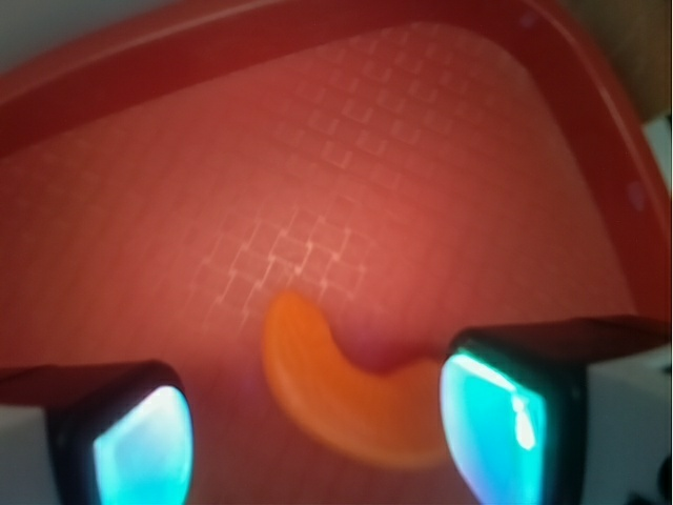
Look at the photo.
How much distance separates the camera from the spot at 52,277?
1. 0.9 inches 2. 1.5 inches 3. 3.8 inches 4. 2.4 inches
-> 3
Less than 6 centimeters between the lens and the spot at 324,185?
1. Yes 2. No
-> 2
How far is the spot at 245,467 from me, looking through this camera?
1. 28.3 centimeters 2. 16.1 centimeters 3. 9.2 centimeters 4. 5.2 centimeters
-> 3
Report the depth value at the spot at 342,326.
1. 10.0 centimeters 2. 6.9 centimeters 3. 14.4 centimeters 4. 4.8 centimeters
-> 1
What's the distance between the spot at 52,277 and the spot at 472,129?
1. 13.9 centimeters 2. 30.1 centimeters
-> 1
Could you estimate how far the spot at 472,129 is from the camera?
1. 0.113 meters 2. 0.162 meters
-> 1
